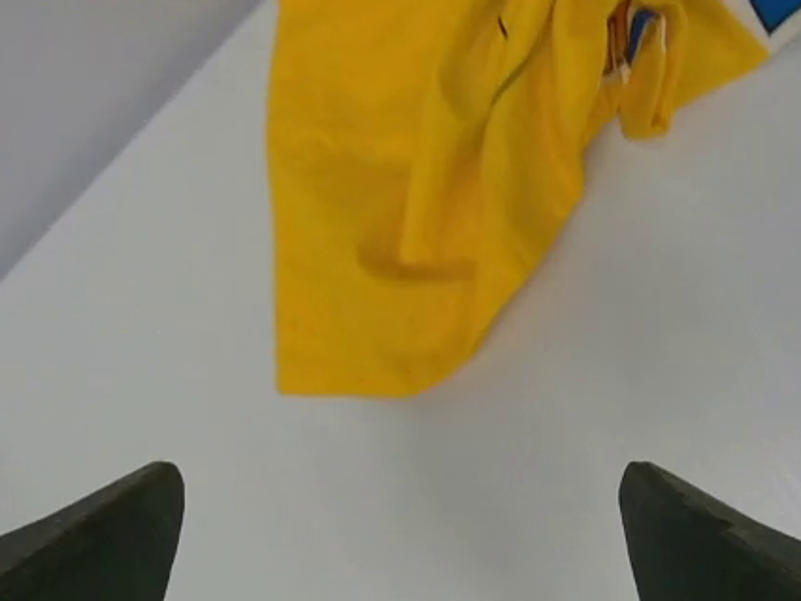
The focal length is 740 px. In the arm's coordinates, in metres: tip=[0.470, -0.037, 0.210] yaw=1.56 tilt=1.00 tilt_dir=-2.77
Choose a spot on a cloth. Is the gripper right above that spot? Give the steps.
Cloth: pixel (458, 48)
Spot straight below the gripper: (627, 428)
Gap right in the picture ≈ -0.060 m
Gap up in the picture ≈ 0.160 m
Picture right, in the arm's axes = (cos(yaw), sin(yaw)) = (cos(1.56), sin(1.56)) = (0.011, 1.000)
Picture up, in the arm's axes = (-sin(yaw), cos(yaw)) = (-1.000, 0.011)
Move = gap right * picture right + gap up * picture up = -0.060 * (0.011, 1.000) + 0.160 * (-1.000, 0.011) = (-0.161, -0.058) m
New position = tip + move = (0.470, -0.037) + (-0.161, -0.058) = (0.309, -0.095) m
Distance to move = sqrt((-0.161)^2 + (-0.058)^2) = 0.171 m
Lined up (within 0.02 m)? 0.171 >= 0.02, so no
